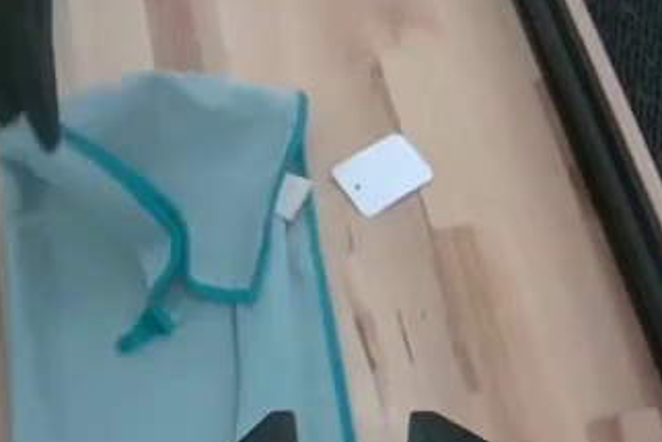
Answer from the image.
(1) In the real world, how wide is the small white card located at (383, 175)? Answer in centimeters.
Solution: 3.6 centimeters
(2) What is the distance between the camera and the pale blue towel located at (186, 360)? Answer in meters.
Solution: 0.332 meters
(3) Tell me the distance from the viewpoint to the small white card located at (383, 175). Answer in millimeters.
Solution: 371 millimeters
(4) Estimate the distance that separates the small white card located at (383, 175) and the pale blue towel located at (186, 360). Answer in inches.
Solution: 5.9 inches
